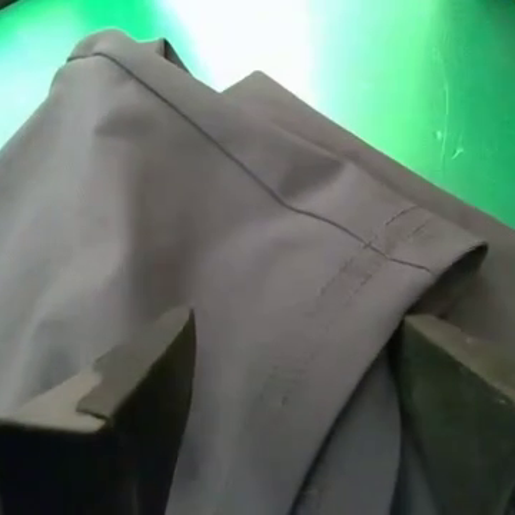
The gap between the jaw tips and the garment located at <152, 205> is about 9.8cm.
